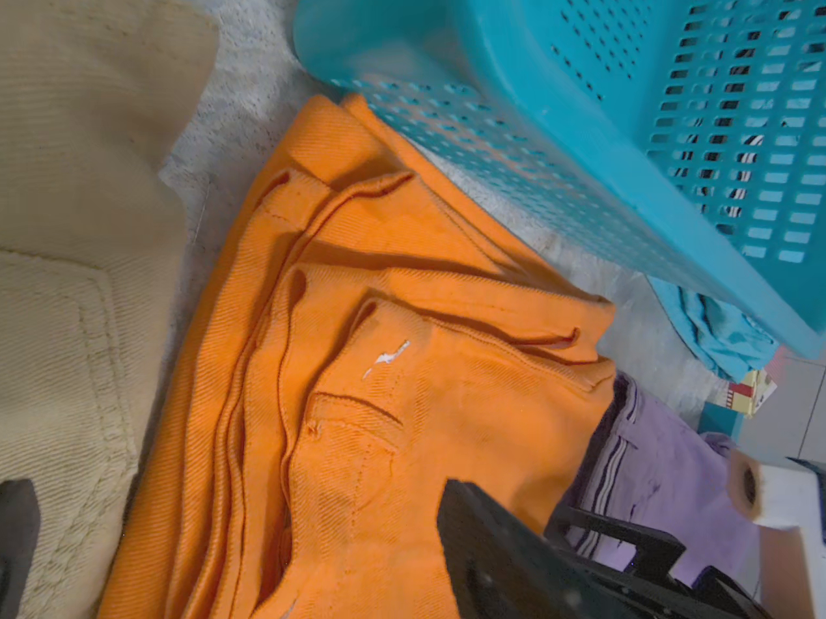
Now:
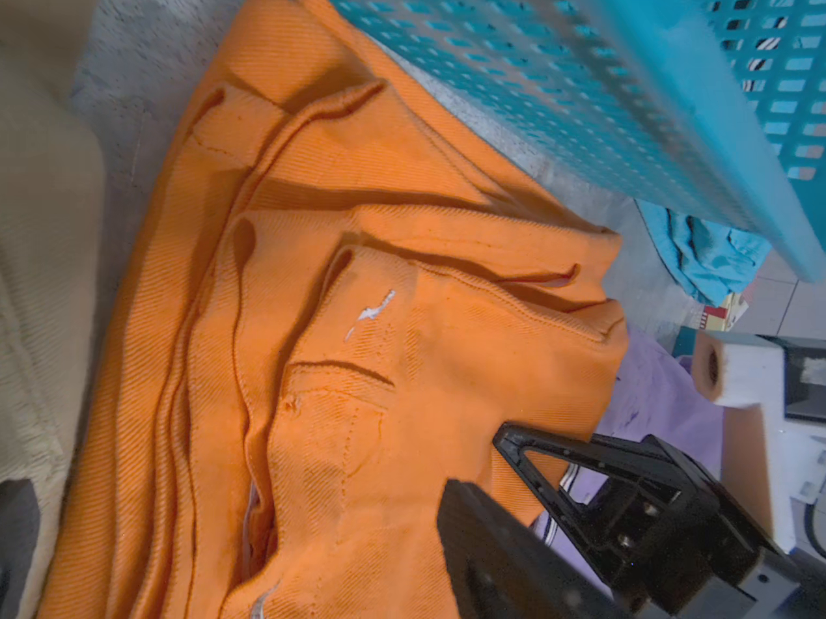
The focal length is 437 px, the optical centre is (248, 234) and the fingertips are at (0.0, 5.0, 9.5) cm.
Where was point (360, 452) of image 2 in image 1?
[371, 488]
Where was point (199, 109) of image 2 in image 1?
[268, 185]
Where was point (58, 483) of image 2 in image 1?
[129, 479]
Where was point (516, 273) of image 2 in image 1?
[527, 335]
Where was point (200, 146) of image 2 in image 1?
[267, 214]
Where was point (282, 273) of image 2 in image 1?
[322, 316]
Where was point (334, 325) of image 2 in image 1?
[354, 364]
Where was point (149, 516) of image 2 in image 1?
[208, 514]
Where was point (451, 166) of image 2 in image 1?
[467, 240]
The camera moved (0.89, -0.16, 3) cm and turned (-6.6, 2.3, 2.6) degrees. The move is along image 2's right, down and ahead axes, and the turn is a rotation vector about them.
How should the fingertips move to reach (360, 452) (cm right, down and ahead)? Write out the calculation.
Same point in image 1: (371, 488)
Lens distortion: small, but non-square pixels can throw off triangulation
Depth: about 17.9 cm
Right of the camera: about 4.6 cm
Down from the camera: about 8.4 cm
From the fingertips = (right, down, depth) - fingertips = (4.6, 8.4, 17.9) - (0.0, 5.0, 9.5) = (4.6, 3.4, 8.4) cm
Between the fingers? no
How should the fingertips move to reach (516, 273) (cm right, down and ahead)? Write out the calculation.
Same point in image 1: (527, 335)
Lens distortion: small, but non-square pixels can throw off triangulation
Depth: about 22.1 cm
Right of the camera: about 13.6 cm
Down from the camera: about 1.8 cm
From the fingertips = (right, down, depth) - fingertips = (13.6, 1.8, 22.1) - (0.0, 5.0, 9.5) = (13.6, -3.2, 12.6) cm
Between the fingers? no
